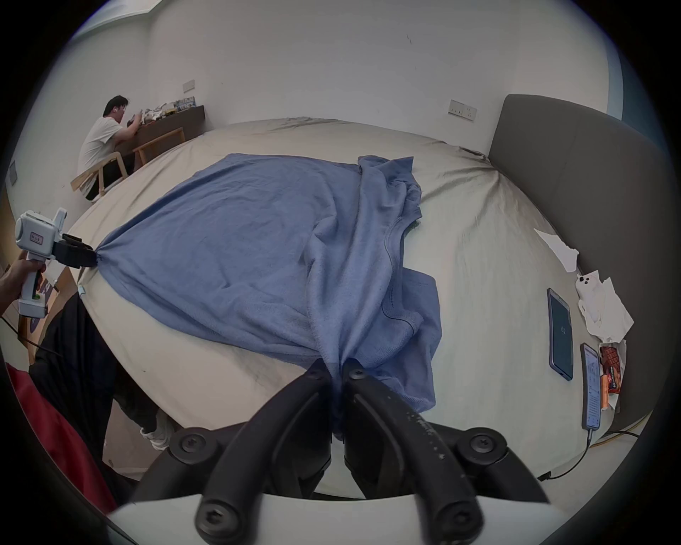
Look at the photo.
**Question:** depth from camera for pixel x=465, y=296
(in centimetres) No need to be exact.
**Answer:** roughly 22 cm

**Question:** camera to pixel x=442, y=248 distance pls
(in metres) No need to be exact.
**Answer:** roughly 0.28 m

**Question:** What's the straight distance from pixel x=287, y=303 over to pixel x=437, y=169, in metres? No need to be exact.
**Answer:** roughly 0.63 m

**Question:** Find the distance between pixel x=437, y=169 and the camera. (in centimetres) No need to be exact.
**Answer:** roughly 54 cm

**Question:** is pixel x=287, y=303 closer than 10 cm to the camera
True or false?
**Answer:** false

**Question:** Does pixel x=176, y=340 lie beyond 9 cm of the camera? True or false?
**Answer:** true

